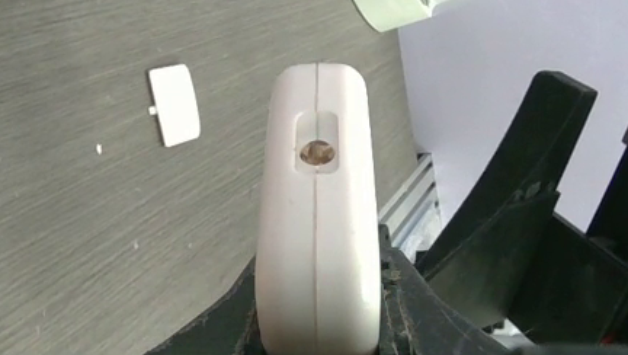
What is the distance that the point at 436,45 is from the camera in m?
0.815

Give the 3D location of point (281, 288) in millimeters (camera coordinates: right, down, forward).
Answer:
(-4, 14, 81)

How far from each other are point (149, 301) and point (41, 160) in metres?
0.112

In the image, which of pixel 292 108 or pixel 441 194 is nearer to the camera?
pixel 292 108

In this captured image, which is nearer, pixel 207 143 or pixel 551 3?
pixel 207 143

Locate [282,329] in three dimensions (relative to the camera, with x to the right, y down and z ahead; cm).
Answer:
(-0.4, 2.0, 8.4)

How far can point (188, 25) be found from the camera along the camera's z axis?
1.398 feet

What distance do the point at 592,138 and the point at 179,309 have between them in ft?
1.924

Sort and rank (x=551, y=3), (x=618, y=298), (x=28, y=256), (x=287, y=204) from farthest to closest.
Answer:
(x=551, y=3), (x=28, y=256), (x=618, y=298), (x=287, y=204)

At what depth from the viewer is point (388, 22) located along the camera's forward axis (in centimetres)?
70.3

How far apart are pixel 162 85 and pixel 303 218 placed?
33.6 cm

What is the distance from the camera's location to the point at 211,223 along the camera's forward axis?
44.3 centimetres

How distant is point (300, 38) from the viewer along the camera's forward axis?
1.853 ft

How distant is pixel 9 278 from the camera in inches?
12.01

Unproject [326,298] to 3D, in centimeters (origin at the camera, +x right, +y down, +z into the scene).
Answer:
(0.2, 1.6, 8.1)

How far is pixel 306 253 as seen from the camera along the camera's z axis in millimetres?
83

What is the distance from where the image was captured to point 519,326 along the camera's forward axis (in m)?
0.241

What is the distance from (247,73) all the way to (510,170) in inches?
12.11

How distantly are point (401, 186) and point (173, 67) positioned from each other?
1.416 ft

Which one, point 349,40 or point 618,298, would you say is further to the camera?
point 349,40

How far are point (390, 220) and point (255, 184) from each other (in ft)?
0.932

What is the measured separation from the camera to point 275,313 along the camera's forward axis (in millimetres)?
82

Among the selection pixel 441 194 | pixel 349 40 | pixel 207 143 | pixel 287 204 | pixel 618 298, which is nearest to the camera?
pixel 287 204
